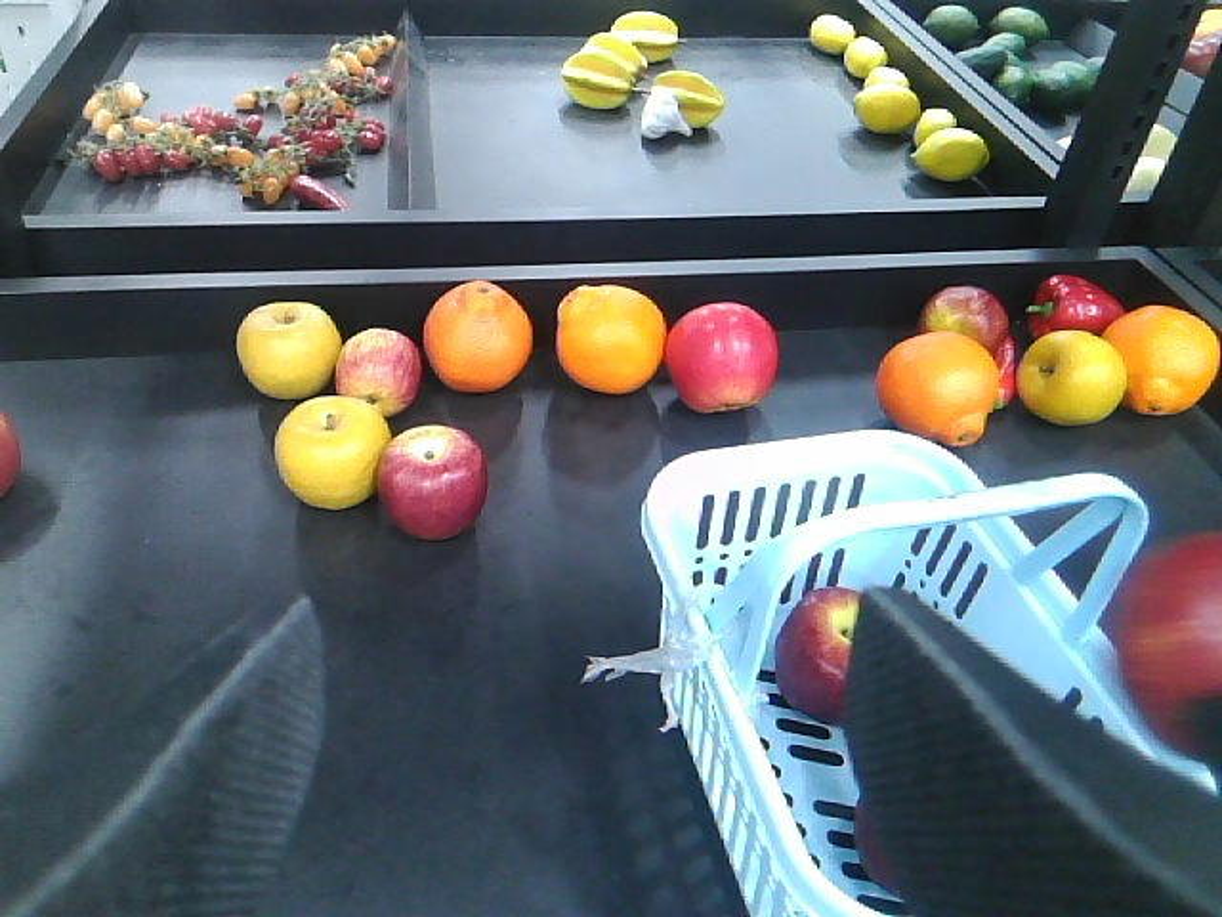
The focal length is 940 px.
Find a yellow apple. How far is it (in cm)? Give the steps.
Location: (331, 449)
Edges: (334, 396), (334, 509)
Apparent size = 509 - 396 = 113 px
Real size ≈ 8.1 cm
Distance = focal length * real size / apparent size = 940 * 8.1 / 113 = 67.4 cm
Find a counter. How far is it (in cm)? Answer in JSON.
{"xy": [478, 631], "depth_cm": 61.8}
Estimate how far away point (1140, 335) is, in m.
0.80
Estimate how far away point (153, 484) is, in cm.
70.4
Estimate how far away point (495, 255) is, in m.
0.92
